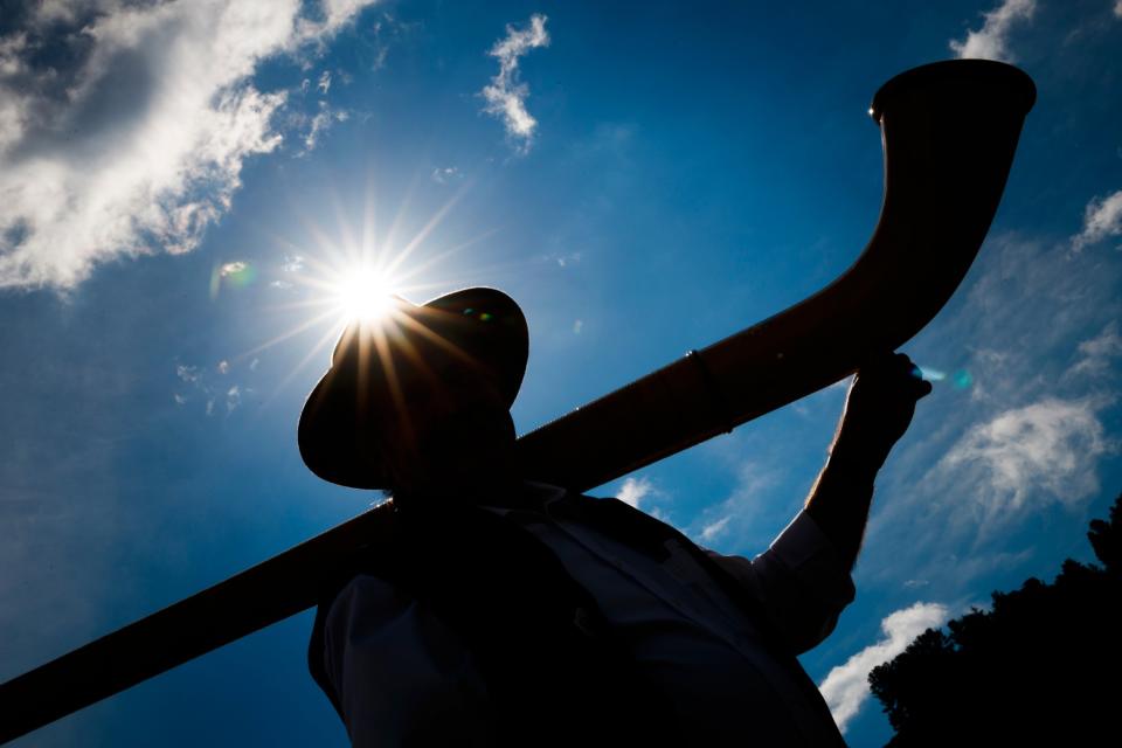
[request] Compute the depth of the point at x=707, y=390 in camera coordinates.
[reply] 704 millimetres
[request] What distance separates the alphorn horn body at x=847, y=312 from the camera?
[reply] 697 millimetres
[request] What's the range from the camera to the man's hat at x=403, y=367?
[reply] 860 millimetres
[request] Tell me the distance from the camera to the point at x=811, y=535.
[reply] 818 millimetres
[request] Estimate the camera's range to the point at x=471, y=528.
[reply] 643 millimetres
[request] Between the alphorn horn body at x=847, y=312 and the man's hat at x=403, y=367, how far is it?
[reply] 531 millimetres
